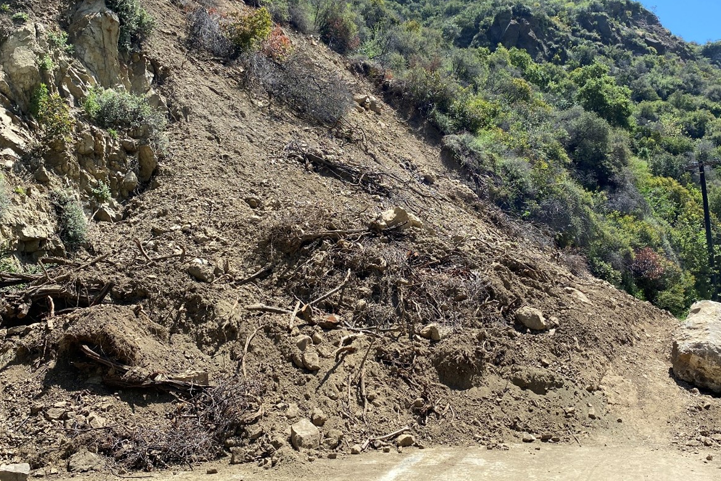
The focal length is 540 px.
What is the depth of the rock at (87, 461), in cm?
374.6
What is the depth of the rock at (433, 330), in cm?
596.5
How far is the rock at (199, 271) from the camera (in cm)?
583.6
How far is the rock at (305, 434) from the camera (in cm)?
445.3
